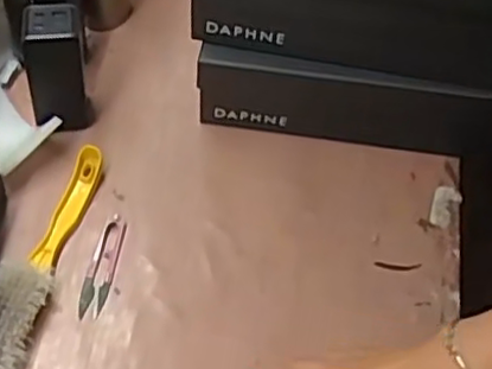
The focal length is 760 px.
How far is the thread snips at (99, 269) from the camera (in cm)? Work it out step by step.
Opposite edges: (119, 215), (80, 320)
True size ≈ 10.2 cm
Size in the image = √((119 − 80)² + (320 − 215)²) = 112 px
Depth = focal length × true size / size in the image = 760 × 10.2 / 112 = 69.2 cm
